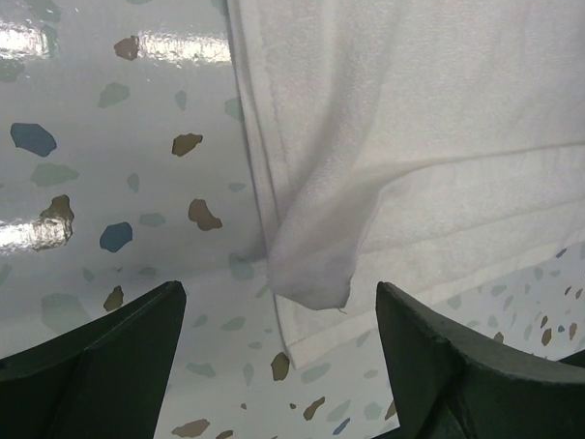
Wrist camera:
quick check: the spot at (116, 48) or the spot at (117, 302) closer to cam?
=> the spot at (116, 48)
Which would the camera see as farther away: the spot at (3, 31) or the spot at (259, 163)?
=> the spot at (259, 163)
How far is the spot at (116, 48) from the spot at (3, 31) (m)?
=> 0.037 metres
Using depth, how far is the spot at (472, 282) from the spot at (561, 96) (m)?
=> 0.148 metres
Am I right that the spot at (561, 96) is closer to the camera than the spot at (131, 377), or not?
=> nope
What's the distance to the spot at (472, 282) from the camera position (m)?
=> 0.283 metres
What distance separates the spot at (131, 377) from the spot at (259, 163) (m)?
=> 0.119 metres
